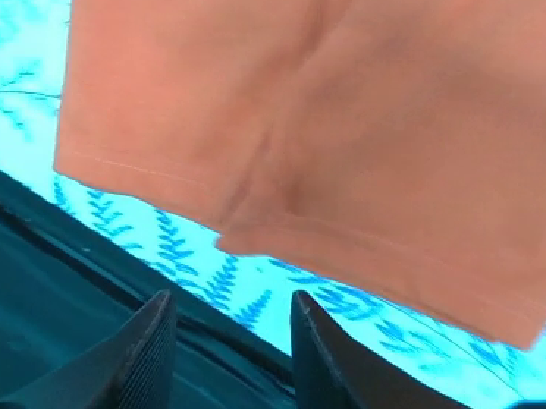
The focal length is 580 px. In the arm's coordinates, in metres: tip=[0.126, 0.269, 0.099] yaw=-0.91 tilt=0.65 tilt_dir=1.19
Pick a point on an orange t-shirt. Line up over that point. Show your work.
Orange t-shirt: at (414, 84)
Going straight down, the gripper lands at: (307, 222)
Gap right in the image ≈ 0.033 m
Gap up in the image ≈ 0.051 m
Image right, in the arm's axes = (cos(yaw), sin(yaw)) = (cos(-0.91), sin(-0.91)) = (0.614, -0.790)
Image up, in the arm's axes = (-sin(yaw), cos(yaw)) = (0.790, 0.614)
Move = gap right × image right + gap up × image up = 0.033 × (0.614, -0.790) + 0.051 × (0.790, 0.614) = (0.061, 0.005) m
Goal = tip + move = (0.126, 0.269) + (0.061, 0.005) = (0.187, 0.274) m
Length of the move = √(0.061² + 0.005²) = 0.061 m
Lined up already (within 0.02 m)? 0.061 ≥ 0.02, so no
